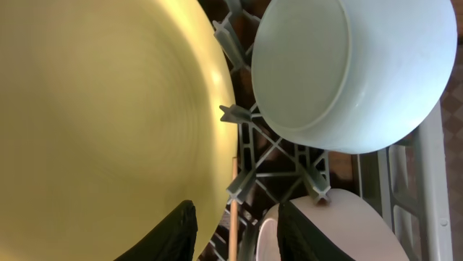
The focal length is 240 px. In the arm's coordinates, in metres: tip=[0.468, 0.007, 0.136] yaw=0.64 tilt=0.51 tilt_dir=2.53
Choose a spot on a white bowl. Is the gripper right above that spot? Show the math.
White bowl: pixel (354, 56)
Spot straight below the gripper: (248, 183)
Offset right in the picture ≈ 0.053 m
Offset up in the picture ≈ 0.068 m
Picture right, in the arm's axes = (cos(yaw), sin(yaw)) = (cos(0.64), sin(0.64)) = (0.802, 0.597)
Picture up, in the arm's axes = (-sin(yaw), cos(yaw)) = (-0.597, 0.802)
Move = offset right × picture right + offset up × picture up = 0.053 × (0.802, 0.597) + 0.068 × (-0.597, 0.802) = (0.002, 0.086) m
Target = tip + move = (0.468, 0.007) + (0.002, 0.086) = (0.470, 0.093) m
Length of the move = √(0.002² + 0.086²) = 0.086 m
Lined up (within 0.02 m)? 0.086 ≥ 0.02, so no
